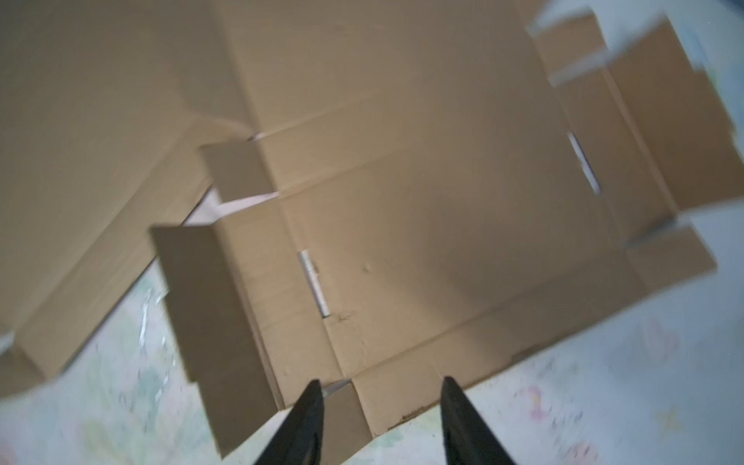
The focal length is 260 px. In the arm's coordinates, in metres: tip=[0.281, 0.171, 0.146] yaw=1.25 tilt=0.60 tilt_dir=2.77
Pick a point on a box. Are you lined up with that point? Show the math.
Box: at (438, 247)
Spot straight below the gripper: (370, 326)
Offset right in the picture ≈ 0.061 m
Offset up in the picture ≈ 0.064 m
Picture right, in the arm's axes = (cos(yaw), sin(yaw)) = (cos(1.25), sin(1.25)) = (0.315, 0.949)
Picture up, in the arm's axes = (-sin(yaw), cos(yaw)) = (-0.949, 0.315)
Move = offset right × picture right + offset up × picture up = 0.061 × (0.315, 0.949) + 0.064 × (-0.949, 0.315) = (-0.042, 0.078) m
Target = tip + move = (0.281, 0.171) + (-0.042, 0.078) = (0.239, 0.249) m
Length of the move = √((-0.042)² + 0.078²) = 0.089 m
Lined up (within 0.02 m)? 0.089 ≥ 0.02, so no
